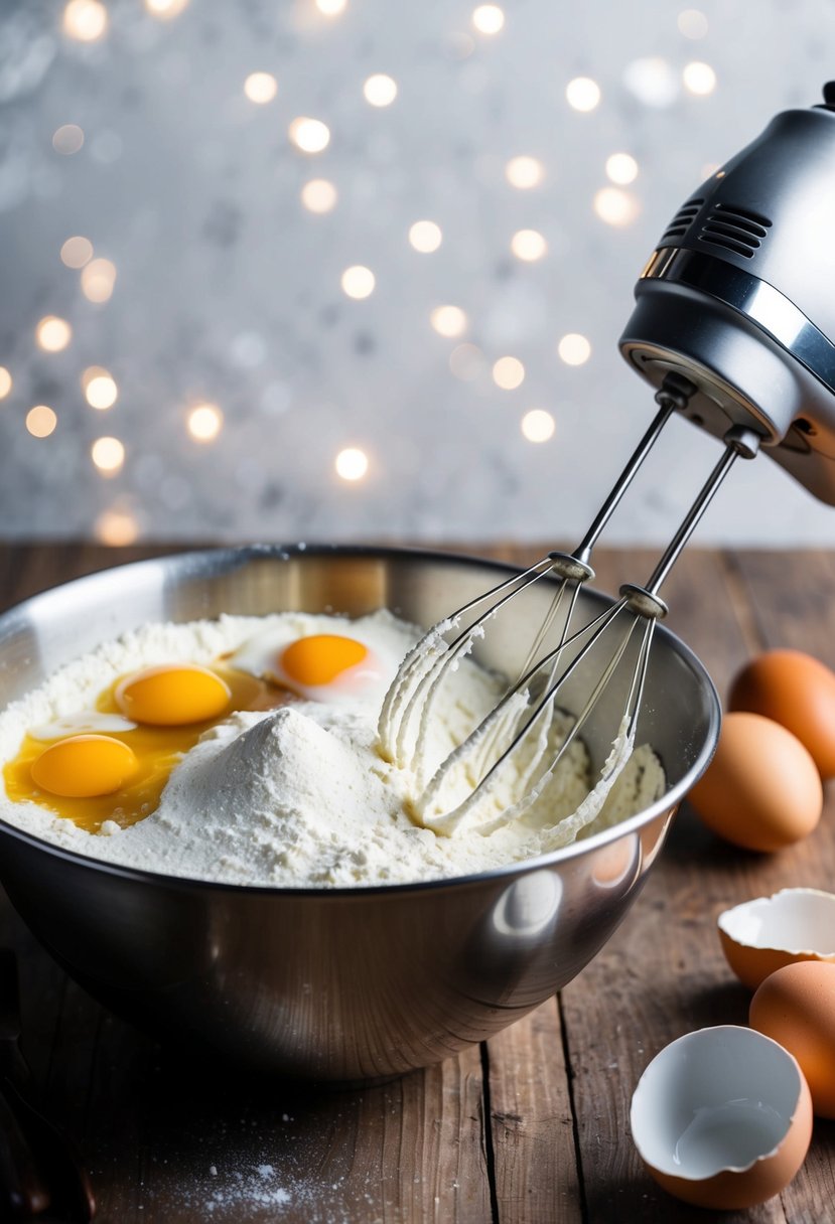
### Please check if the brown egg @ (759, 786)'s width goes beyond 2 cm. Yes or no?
yes

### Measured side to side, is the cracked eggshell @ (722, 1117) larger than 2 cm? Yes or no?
yes

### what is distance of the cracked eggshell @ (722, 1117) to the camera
roughly 57 cm

